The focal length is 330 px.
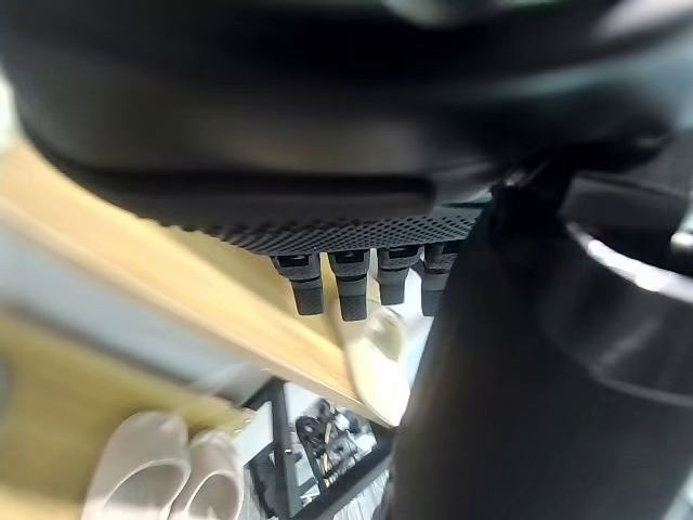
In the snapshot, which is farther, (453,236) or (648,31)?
(453,236)

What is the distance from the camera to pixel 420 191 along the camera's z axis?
0.063 metres

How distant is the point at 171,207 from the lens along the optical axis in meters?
0.064

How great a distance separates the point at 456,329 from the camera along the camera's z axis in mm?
69

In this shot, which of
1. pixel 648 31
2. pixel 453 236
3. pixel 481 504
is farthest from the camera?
pixel 453 236

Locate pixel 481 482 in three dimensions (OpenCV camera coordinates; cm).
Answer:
(2.3, 4.1, 6.4)

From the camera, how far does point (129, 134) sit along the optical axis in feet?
0.169

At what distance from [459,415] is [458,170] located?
1.90 inches

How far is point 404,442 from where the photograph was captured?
0.260ft

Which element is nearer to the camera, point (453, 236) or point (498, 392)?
point (498, 392)

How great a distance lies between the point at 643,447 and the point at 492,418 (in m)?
0.025

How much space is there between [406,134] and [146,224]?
0.685 ft

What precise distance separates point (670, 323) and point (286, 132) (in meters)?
0.069

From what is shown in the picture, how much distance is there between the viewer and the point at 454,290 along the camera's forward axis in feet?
0.229

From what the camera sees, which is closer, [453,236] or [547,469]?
[547,469]

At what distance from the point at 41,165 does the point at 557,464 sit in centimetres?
25.1

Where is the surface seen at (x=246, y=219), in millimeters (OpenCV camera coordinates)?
(-25, -11, 70)

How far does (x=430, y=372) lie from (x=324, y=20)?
0.067 meters

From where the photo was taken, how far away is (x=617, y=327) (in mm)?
55

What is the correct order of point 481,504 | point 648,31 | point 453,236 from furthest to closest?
point 453,236 > point 481,504 > point 648,31

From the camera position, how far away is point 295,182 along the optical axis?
0.062 m

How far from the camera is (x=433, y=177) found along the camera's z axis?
62 mm

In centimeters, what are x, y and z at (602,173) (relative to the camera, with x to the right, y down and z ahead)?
(3.8, -1.6, 5.2)
